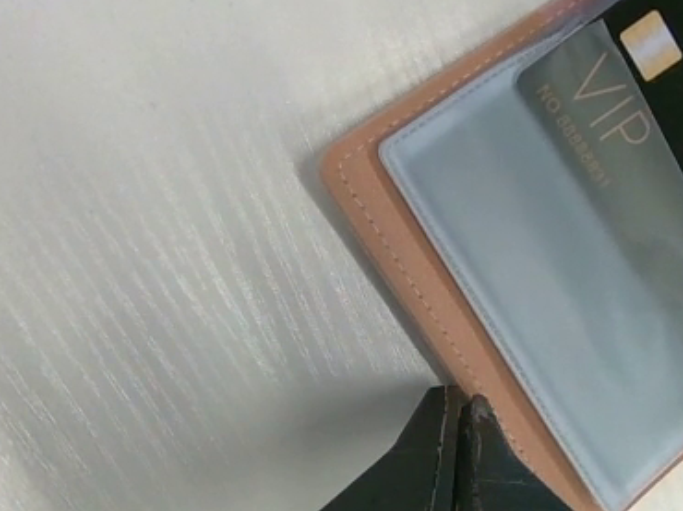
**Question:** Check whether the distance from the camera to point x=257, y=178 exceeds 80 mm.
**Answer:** Yep.

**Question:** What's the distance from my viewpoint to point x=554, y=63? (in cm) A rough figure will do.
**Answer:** 15 cm.

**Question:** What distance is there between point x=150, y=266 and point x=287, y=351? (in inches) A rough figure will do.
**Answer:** 1 in.

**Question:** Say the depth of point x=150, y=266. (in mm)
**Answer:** 136 mm.

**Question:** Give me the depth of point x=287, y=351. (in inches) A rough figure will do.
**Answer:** 6 in.

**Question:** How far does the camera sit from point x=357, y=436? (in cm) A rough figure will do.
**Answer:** 14 cm.

